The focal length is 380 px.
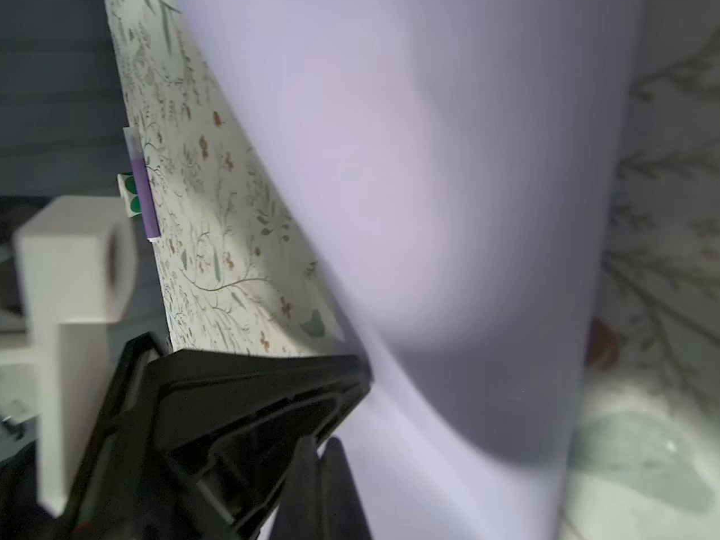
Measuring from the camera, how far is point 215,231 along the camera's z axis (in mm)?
279

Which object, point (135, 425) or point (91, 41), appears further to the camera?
point (91, 41)

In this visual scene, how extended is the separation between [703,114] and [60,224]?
0.133 meters

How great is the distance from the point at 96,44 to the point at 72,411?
0.517 meters

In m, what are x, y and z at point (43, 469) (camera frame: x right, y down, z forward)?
(-0.090, 0.052, 0.103)

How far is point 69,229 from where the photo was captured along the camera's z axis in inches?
3.51

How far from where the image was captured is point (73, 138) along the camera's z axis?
0.460 m

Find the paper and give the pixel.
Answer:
[415, 173]

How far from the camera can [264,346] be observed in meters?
0.257

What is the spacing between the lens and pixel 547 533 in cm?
11.4

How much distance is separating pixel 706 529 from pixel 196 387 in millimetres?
137

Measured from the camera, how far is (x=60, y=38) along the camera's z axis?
1.354 ft

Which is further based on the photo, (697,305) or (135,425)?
(135,425)

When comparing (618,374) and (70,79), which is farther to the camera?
(70,79)

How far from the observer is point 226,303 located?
302 millimetres

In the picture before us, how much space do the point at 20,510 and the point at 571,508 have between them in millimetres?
167

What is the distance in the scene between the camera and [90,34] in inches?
16.92

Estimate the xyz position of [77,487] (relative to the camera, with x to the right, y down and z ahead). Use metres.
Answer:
(-0.084, 0.060, 0.109)
